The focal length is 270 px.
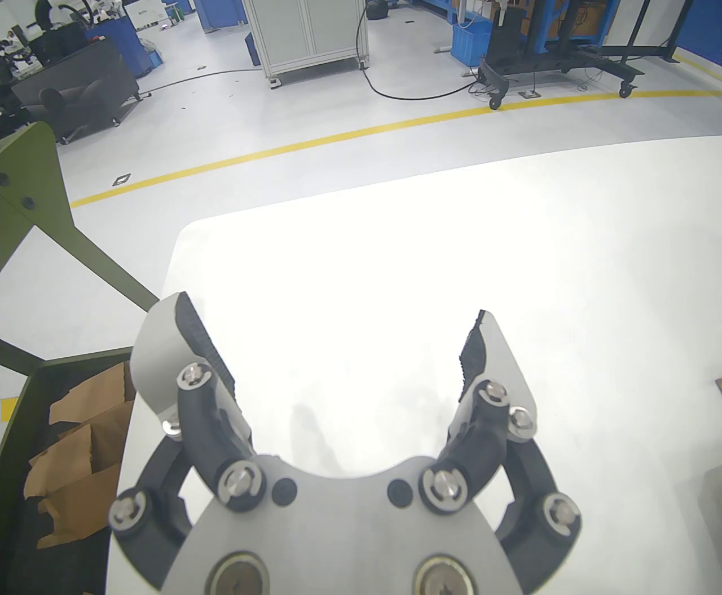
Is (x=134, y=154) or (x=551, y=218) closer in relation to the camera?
(x=551, y=218)

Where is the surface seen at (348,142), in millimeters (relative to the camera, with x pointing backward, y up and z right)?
(-1678, 1013, 23)

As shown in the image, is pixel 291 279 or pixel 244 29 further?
pixel 244 29

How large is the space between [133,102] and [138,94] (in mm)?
101

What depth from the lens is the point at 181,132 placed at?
7.007ft

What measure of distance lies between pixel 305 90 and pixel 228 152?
40.67 inches

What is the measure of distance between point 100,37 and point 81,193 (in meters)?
2.007

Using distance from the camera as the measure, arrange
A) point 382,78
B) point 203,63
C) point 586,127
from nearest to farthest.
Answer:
point 586,127, point 382,78, point 203,63

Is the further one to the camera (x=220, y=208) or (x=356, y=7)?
(x=356, y=7)

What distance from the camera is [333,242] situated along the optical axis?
0.320 m

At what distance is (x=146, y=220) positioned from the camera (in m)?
1.512

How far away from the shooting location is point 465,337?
23.9cm

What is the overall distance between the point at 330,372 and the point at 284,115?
2.399m

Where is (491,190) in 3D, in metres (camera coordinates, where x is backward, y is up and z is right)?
(-0.340, 0.145, 0.188)

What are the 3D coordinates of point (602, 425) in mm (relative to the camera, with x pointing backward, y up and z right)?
(-190, -92, 194)

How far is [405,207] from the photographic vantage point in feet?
1.115

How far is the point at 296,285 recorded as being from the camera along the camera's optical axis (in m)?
0.292

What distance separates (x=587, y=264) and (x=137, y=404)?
18.14 inches

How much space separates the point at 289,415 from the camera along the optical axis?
0.221 m

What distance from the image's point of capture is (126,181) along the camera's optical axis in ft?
5.960

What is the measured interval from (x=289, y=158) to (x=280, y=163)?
0.233 feet

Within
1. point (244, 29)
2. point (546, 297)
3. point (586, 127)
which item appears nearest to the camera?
point (546, 297)

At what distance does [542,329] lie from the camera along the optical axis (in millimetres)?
235
